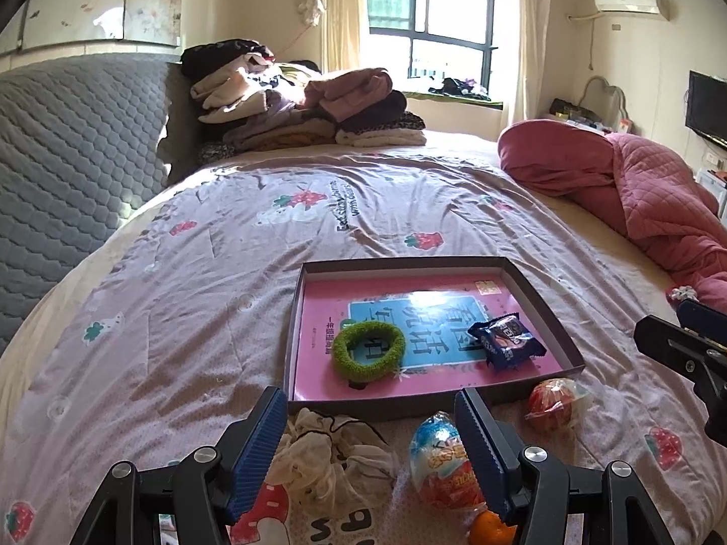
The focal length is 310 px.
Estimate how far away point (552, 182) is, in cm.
75.6
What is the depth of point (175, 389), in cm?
27.1
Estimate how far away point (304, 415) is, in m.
0.221
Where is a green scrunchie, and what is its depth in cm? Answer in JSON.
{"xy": [354, 371], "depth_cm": 28.6}
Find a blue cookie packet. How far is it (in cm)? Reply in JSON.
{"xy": [508, 344], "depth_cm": 30.0}
